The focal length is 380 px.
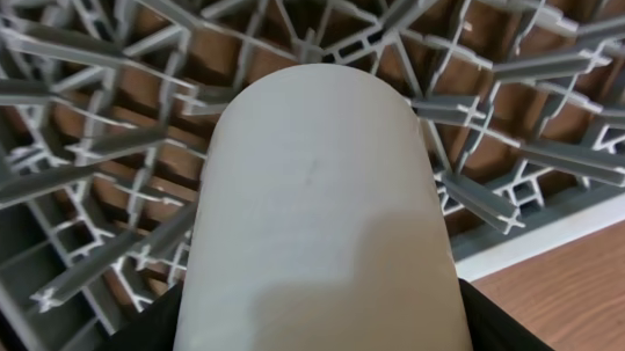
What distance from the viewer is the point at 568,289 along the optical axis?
0.275 metres

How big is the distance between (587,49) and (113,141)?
0.912 ft

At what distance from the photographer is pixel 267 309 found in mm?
63

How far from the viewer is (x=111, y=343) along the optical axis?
0.064m

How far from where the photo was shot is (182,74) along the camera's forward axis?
9.29 inches

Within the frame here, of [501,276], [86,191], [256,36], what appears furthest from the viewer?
[501,276]

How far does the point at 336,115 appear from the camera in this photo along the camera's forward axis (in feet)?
0.287

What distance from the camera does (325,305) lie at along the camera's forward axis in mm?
63

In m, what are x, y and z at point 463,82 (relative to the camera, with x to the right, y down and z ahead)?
(0.096, -0.059, 0.239)

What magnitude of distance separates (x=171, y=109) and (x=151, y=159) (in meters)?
0.035

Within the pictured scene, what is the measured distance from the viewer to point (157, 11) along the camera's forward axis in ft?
0.729

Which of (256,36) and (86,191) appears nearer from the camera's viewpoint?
(256,36)

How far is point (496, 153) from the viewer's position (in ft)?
0.817

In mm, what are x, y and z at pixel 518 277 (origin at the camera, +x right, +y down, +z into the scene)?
(151, 75, 273)

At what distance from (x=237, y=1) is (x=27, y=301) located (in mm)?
216

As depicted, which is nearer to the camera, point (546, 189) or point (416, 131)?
point (416, 131)

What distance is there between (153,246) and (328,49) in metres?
0.149

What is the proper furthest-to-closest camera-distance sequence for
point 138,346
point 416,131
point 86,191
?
point 86,191 > point 416,131 > point 138,346

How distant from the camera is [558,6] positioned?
0.226 m

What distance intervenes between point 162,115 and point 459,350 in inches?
8.95

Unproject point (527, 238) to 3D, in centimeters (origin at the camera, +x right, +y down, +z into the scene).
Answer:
(13.7, 4.0, 23.8)

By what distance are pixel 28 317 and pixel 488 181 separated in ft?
0.975
